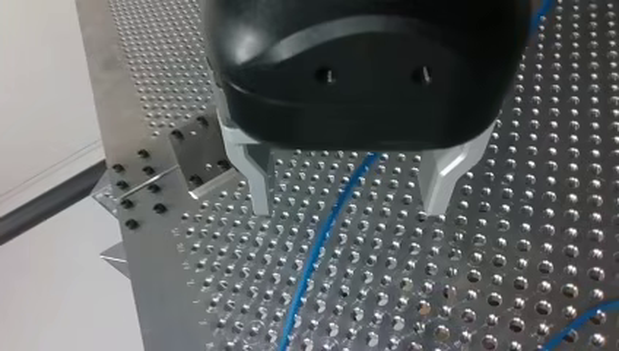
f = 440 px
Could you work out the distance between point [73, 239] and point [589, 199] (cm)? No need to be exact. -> 145
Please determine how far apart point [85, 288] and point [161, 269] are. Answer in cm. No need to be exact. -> 104
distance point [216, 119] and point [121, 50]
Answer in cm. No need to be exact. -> 28
